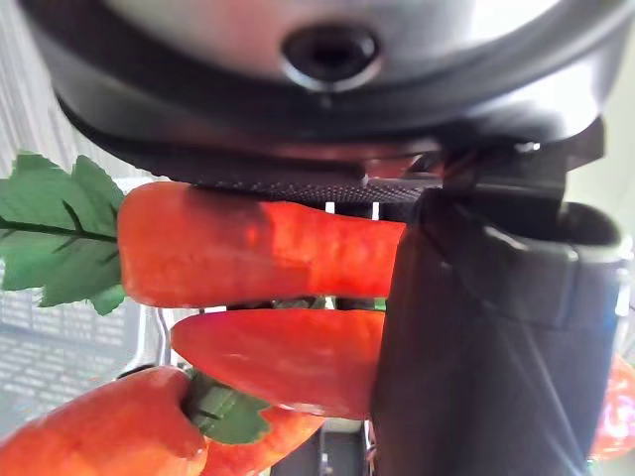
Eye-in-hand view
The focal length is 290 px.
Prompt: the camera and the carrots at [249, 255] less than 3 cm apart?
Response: No.

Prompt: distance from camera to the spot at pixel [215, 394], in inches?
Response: Approximately 3.6 in.

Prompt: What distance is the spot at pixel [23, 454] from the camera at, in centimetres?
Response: About 7.0 cm from the camera.

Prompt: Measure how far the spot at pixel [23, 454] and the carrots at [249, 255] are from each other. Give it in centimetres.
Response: 7.5 cm or so.

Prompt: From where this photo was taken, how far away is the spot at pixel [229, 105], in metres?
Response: About 0.046 m from the camera.

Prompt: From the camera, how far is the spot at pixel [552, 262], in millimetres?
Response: The spot at pixel [552, 262] sits about 42 mm away.

